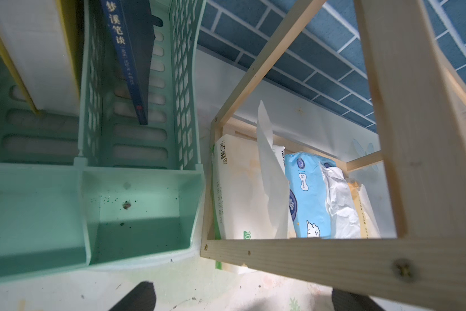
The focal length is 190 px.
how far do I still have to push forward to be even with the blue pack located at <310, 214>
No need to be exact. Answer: 13 cm
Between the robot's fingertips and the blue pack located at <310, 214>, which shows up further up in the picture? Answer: the blue pack located at <310, 214>
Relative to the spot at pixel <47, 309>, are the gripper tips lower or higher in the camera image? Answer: higher
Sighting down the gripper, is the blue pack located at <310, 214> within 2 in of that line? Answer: no
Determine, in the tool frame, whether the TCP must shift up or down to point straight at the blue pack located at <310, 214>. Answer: down
